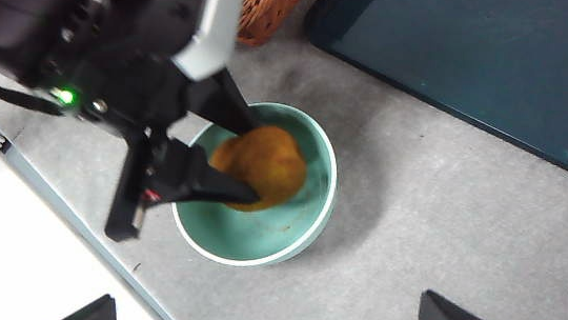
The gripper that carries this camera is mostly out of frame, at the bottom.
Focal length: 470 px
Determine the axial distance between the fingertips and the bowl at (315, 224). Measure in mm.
160
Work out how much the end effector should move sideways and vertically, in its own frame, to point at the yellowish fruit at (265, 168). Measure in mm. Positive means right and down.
(-2, 22)
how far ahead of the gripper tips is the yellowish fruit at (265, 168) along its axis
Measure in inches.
7.2
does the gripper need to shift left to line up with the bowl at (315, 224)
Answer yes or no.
No
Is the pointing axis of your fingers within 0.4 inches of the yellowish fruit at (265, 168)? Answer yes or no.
No
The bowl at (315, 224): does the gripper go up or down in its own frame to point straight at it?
down
